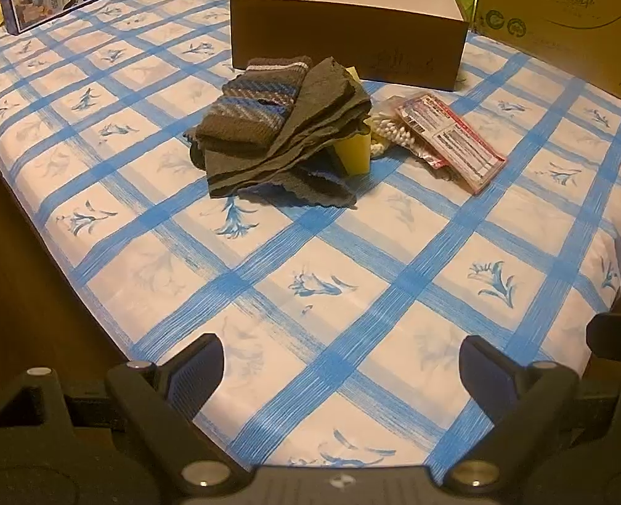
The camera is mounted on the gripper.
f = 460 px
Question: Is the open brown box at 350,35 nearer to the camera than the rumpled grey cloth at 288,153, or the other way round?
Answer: Should be the rumpled grey cloth.

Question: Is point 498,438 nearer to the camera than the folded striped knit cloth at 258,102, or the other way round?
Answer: Should be point 498,438.

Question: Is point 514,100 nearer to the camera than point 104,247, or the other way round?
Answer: Should be point 104,247.

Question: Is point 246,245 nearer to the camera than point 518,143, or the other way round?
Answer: Should be point 246,245.

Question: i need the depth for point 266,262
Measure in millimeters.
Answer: It's about 420 mm away.

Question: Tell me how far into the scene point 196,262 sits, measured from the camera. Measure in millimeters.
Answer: Roughly 417 mm.

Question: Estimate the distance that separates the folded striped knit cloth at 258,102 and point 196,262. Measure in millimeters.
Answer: The distance is about 190 mm.

